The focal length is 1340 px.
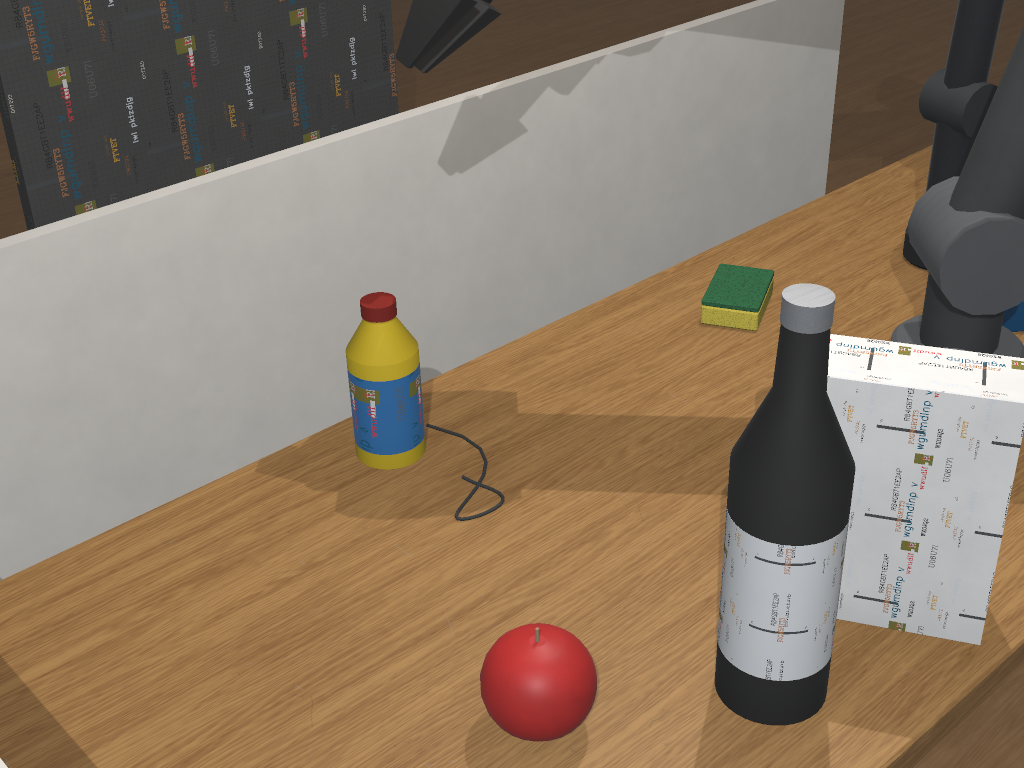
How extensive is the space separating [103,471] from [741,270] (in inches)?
27.73

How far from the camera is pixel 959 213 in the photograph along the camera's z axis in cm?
116.8

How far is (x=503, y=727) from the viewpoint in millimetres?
862

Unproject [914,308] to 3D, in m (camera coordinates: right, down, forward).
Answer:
(0.416, -0.078, 1.384)

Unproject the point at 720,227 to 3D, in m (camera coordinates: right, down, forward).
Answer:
(0.312, -0.234, 2.002)

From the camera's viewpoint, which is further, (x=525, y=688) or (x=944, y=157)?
(x=944, y=157)

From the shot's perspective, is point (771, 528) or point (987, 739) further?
point (987, 739)

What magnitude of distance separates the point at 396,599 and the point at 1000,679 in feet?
1.443

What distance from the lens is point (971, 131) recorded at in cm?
137.2

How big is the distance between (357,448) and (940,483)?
1.646ft

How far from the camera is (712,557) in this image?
41.01 inches

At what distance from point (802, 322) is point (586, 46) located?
413.8 cm

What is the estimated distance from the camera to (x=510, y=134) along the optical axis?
1.632 meters

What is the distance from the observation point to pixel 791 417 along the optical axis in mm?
787

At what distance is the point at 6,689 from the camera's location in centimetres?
93.6

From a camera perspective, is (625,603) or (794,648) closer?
(794,648)

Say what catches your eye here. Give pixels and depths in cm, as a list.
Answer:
- bottle (385, 387): 111.5 cm

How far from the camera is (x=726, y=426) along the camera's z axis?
1201mm
